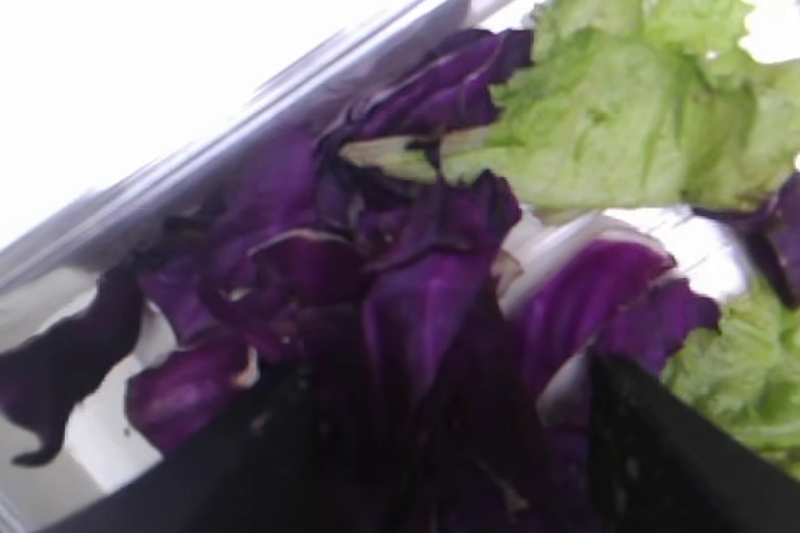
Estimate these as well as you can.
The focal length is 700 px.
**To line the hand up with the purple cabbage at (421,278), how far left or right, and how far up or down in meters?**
left 0.006 m, up 0.023 m

